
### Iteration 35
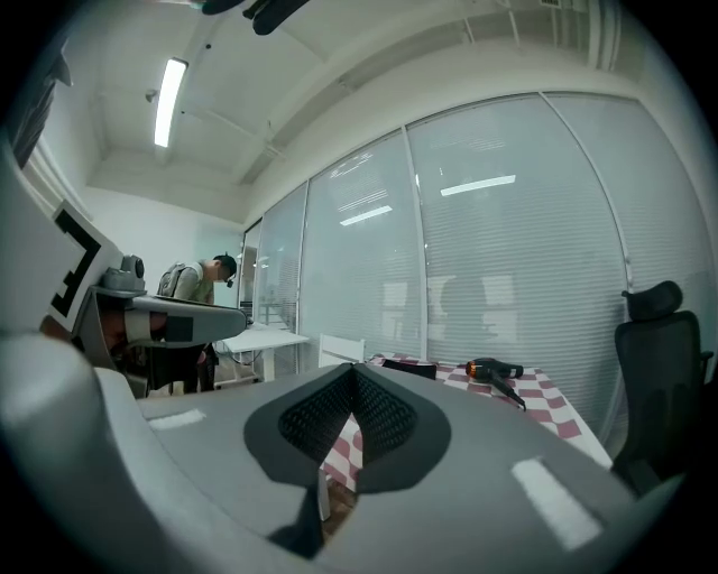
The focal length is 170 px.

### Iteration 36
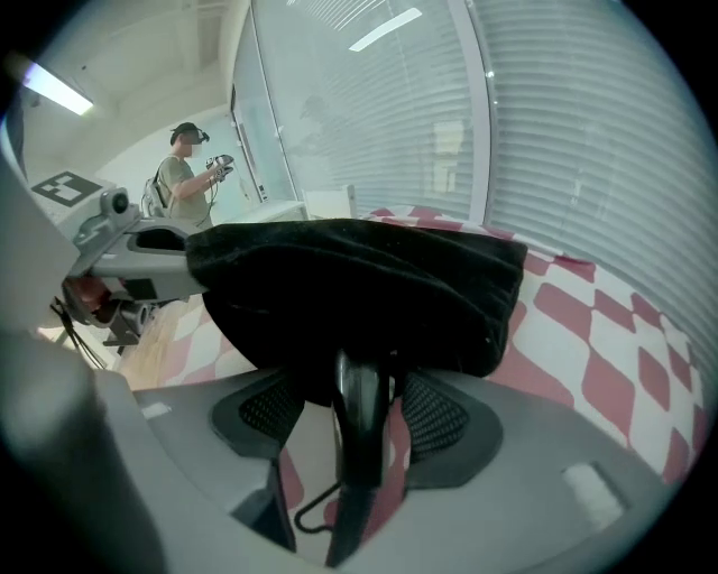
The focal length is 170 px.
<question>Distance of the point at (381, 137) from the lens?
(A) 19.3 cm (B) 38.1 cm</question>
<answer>B</answer>
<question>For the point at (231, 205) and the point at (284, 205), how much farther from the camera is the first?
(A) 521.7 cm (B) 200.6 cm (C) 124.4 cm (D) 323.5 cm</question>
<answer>C</answer>
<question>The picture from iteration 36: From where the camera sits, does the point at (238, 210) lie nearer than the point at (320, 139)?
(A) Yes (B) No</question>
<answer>B</answer>
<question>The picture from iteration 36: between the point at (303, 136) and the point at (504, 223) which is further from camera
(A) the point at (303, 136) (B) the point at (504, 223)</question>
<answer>A</answer>
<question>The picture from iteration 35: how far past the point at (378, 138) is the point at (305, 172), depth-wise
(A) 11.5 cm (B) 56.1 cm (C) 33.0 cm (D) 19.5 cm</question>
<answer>B</answer>
